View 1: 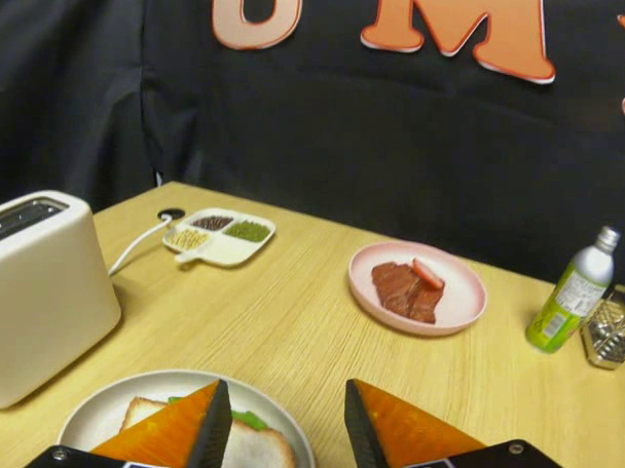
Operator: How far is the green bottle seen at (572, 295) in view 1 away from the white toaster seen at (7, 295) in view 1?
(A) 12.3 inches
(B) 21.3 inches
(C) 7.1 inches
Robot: B
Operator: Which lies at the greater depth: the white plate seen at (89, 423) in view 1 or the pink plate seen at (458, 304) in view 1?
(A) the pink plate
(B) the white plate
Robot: A
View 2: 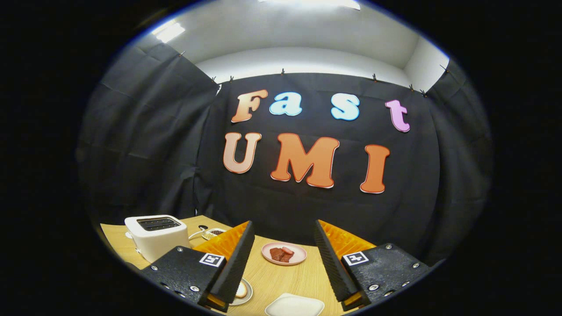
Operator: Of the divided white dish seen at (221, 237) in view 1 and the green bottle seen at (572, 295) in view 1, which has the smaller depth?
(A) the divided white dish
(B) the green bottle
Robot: B
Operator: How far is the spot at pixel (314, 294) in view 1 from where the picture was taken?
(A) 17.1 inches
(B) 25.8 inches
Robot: A
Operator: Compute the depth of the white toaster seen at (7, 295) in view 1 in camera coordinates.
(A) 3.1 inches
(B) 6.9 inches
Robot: B
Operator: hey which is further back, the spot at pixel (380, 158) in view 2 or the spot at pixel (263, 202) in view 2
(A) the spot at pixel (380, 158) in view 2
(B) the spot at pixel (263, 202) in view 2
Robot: B
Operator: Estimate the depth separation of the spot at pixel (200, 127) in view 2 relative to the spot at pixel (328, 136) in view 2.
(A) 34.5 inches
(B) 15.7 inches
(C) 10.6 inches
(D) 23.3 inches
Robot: C
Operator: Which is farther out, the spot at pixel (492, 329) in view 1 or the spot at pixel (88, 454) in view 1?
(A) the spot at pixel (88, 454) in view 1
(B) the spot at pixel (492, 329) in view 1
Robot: B
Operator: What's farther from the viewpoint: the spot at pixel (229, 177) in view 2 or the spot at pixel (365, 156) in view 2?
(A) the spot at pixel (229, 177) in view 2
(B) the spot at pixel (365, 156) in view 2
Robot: A
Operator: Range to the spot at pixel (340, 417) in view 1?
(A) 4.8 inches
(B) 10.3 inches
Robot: B
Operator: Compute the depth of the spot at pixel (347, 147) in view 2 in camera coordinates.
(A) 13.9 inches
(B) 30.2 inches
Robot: B
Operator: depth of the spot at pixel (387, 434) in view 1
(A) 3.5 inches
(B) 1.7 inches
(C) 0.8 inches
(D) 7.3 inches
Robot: A
